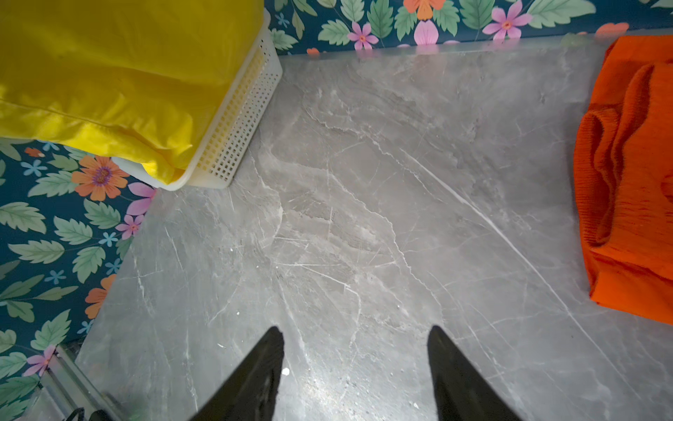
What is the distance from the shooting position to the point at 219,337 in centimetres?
38.1

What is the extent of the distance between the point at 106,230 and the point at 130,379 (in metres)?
0.330

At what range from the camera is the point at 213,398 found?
60mm

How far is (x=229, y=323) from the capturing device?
1.252ft

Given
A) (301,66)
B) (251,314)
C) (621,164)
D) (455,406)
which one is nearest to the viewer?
(455,406)

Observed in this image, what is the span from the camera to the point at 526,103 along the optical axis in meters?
0.323

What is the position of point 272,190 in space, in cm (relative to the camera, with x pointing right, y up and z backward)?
(-14.7, 2.3, -43.5)

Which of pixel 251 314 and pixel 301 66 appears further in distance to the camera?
pixel 301 66

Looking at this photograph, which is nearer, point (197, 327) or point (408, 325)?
point (408, 325)

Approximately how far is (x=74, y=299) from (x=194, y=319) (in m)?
0.369

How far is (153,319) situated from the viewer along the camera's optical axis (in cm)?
44.2

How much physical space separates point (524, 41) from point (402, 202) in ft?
0.993

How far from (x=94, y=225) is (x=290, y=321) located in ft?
1.791

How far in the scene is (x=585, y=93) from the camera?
0.988 ft

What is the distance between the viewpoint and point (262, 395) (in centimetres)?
7.4

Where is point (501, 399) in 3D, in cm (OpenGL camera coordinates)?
(3.6, -4.5, -5.7)

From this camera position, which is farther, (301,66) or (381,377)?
(301,66)

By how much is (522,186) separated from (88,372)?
819mm

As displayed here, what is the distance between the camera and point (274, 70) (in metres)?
0.491

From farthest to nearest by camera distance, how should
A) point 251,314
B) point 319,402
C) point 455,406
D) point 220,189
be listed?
point 220,189 → point 251,314 → point 319,402 → point 455,406

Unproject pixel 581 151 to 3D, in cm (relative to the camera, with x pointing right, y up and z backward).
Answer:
(26.1, 5.6, -26.7)

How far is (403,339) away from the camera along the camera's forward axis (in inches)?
11.38

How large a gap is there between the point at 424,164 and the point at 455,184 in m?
0.052
